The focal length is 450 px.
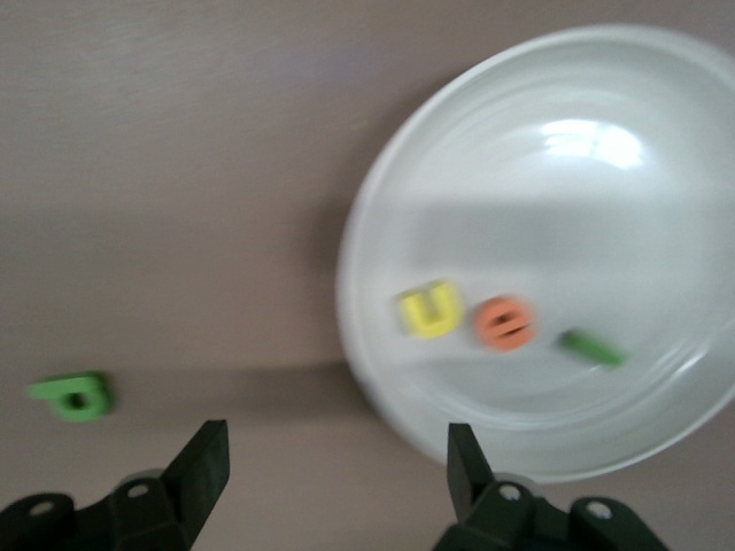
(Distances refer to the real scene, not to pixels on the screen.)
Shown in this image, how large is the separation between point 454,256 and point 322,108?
0.286ft

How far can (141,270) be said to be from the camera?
0.674 feet

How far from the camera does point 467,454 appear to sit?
0.128 metres

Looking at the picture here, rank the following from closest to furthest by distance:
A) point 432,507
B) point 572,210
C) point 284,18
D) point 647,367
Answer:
point 284,18 < point 572,210 < point 647,367 < point 432,507

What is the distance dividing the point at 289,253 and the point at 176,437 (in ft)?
0.385

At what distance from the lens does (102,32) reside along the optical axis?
7.04 inches

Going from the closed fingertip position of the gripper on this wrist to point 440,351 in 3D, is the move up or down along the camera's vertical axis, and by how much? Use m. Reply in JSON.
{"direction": "up", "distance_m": 0.024}

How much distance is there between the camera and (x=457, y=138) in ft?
0.608

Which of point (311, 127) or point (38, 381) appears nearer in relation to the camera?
point (311, 127)

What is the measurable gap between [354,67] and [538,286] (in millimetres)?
129

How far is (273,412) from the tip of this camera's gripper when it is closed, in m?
0.076

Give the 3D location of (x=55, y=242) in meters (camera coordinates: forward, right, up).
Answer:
(0.201, -0.143, 0.016)

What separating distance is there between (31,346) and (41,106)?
11.2cm

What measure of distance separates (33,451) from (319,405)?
152 mm

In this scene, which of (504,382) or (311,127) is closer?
(311,127)

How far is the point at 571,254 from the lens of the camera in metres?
0.206

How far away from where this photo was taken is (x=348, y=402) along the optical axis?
22.8 centimetres

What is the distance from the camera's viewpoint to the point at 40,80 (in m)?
0.183

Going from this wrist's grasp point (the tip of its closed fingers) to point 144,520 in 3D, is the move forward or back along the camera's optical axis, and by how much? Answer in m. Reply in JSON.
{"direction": "back", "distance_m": 0.065}

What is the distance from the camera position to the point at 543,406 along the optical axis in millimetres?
226

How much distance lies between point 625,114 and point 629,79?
0.014 meters

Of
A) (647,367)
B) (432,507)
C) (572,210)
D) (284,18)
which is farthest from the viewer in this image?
(432,507)

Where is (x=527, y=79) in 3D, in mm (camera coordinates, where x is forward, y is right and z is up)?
(176, 63, 79)

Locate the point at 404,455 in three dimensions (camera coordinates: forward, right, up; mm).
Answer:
(238, 18, -95)

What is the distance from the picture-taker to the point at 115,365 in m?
0.218

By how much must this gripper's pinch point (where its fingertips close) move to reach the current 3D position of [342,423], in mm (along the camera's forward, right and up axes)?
(67, -4, -16)

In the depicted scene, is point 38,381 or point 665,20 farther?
point 38,381
